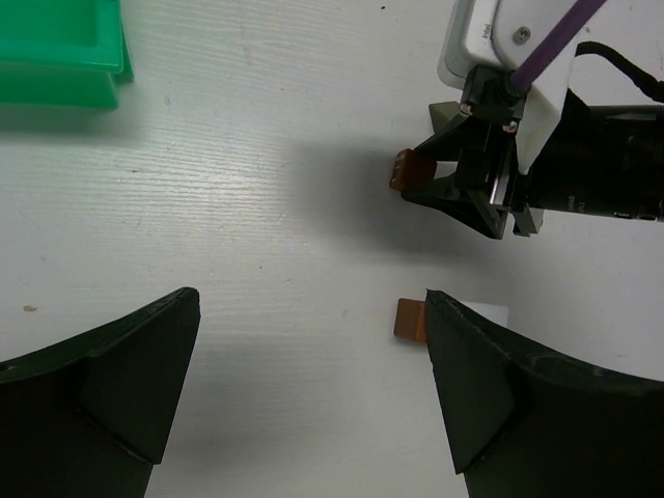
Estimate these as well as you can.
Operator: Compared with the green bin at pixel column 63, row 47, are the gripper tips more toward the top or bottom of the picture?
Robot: The gripper tips are nearer the bottom of the picture than the green bin at pixel column 63, row 47.
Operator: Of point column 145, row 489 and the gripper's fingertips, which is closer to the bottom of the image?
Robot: Point column 145, row 489 is closer to the bottom edge than the gripper's fingertips.
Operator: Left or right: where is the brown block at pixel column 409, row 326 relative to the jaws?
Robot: right
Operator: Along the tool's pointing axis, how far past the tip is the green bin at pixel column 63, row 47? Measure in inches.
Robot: The green bin at pixel column 63, row 47: 4.0 in.
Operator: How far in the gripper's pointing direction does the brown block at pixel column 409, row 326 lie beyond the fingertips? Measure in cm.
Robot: Around 6.7 cm forward.
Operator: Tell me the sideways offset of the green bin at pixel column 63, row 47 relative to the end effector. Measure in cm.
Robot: Looks like 11.1 cm to the left.
